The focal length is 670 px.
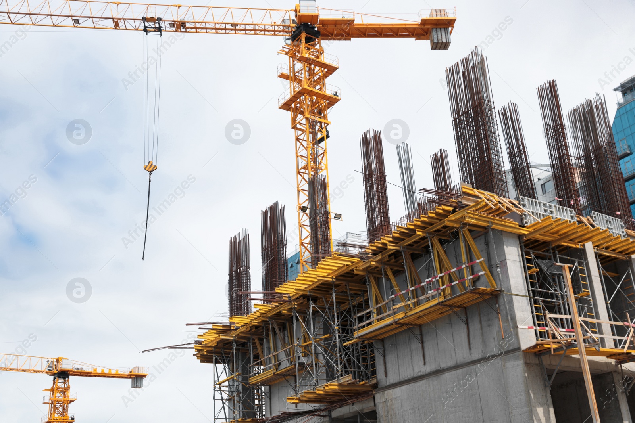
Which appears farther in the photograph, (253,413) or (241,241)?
(241,241)

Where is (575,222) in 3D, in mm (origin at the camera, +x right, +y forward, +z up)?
(10500, 27094, -436)

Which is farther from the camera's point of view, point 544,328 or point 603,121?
point 603,121

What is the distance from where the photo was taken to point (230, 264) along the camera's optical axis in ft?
165

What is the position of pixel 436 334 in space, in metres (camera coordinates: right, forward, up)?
(5.03, 28.08, -5.20)

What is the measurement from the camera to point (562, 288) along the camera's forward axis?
28.1 meters

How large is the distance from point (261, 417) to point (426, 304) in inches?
731

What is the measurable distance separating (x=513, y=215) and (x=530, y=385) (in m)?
6.91

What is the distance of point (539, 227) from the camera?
26.7 metres

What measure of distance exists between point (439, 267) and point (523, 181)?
32.9 feet

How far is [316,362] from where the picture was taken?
34156 mm

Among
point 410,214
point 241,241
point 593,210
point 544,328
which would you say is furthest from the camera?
point 241,241

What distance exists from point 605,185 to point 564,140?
4619 mm

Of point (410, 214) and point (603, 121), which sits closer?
point (410, 214)

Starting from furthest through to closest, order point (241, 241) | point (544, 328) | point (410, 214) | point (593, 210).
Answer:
point (241, 241) → point (593, 210) → point (410, 214) → point (544, 328)

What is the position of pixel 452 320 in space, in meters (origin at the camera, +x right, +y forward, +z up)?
(5.58, 27.53, -4.53)

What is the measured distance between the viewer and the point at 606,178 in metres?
37.0

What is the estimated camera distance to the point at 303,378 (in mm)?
34781

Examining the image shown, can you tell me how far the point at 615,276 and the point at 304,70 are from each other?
1200 inches

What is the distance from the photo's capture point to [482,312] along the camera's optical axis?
86.4ft

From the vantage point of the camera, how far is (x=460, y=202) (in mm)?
26656

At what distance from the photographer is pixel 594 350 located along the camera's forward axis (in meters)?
25.6

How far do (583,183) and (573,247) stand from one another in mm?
11413
